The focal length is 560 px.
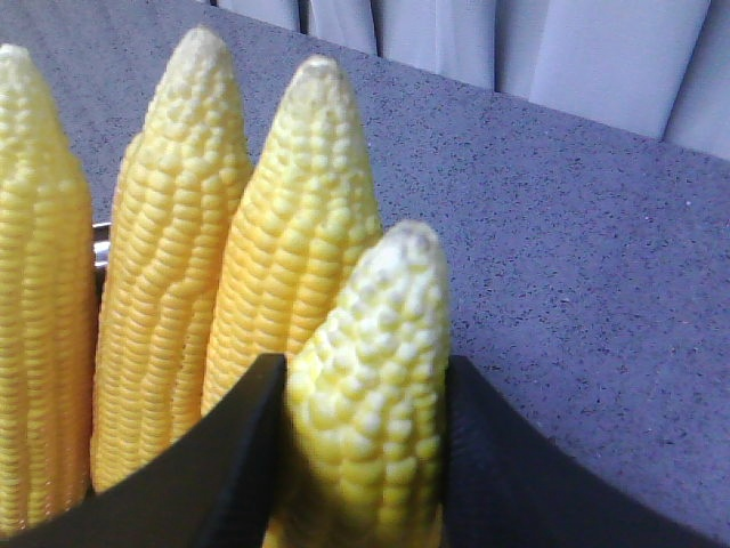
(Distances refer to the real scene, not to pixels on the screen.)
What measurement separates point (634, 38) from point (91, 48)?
0.515 metres

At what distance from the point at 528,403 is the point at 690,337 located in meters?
0.100

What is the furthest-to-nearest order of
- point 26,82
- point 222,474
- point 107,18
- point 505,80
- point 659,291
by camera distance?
point 107,18
point 505,80
point 659,291
point 26,82
point 222,474

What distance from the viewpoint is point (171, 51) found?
1.891 ft

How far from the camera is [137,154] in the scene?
0.159m

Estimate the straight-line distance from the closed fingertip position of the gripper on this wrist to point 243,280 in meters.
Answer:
0.044

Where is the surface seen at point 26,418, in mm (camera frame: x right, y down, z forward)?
(-112, 54, 189)

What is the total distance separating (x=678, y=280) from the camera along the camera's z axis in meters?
0.339

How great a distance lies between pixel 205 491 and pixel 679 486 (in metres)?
0.273

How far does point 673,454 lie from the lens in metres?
0.278

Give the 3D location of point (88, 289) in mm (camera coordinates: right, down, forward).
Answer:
(-90, 11, 185)

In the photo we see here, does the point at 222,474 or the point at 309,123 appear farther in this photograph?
the point at 309,123

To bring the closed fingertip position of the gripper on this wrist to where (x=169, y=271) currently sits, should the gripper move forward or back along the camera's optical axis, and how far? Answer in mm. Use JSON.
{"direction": "forward", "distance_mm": 43}

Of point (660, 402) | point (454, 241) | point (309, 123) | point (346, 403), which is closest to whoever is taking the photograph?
point (346, 403)

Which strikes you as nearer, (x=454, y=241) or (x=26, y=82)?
(x=26, y=82)

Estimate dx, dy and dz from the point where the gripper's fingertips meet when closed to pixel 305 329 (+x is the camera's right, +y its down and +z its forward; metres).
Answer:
(-0.015, -0.012, 0.017)

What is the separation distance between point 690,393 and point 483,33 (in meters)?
0.293

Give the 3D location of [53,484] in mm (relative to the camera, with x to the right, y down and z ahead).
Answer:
(-114, 84, 208)

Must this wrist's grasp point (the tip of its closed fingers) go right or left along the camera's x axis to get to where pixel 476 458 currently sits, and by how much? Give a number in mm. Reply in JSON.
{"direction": "right", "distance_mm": 18}

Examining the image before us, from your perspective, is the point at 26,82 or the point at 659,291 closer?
the point at 26,82

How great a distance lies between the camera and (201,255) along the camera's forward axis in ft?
0.539

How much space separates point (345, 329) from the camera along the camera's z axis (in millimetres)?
98

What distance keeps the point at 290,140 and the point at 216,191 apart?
0.141 ft

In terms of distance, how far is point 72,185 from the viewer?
0.169 meters

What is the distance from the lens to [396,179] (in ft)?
1.378

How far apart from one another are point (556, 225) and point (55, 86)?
487 millimetres

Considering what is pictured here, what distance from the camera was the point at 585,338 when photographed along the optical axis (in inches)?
12.66
